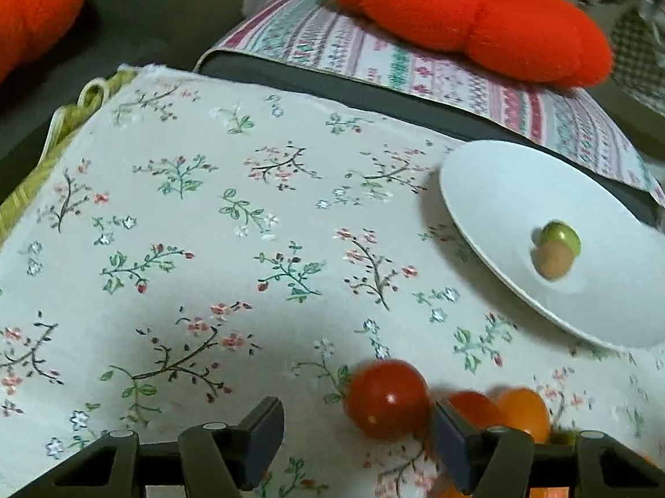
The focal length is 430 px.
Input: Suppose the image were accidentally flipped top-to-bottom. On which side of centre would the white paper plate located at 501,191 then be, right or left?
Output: right
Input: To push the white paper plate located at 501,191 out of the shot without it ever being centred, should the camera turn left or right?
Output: left
